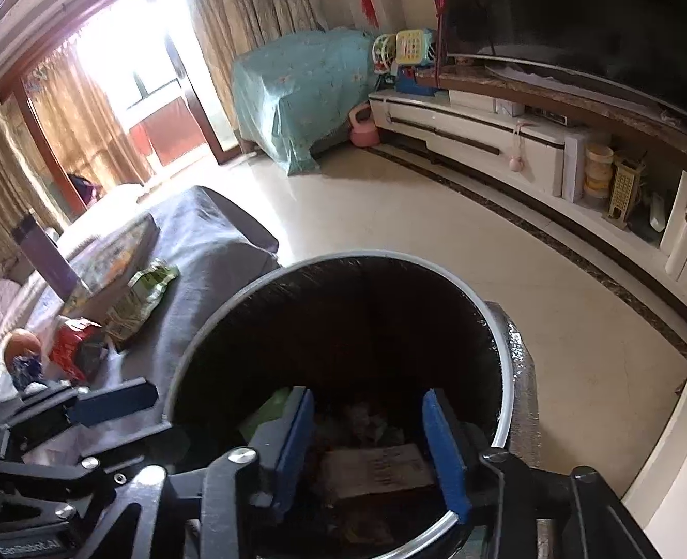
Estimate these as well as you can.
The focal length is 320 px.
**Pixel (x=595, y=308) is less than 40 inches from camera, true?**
yes

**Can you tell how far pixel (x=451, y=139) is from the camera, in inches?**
~43.8 inches

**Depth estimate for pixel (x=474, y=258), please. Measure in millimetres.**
~866 millimetres

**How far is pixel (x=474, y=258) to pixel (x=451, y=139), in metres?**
~0.548 metres

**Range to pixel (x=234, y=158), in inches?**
~92.7 inches

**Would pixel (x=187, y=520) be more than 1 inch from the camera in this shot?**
yes

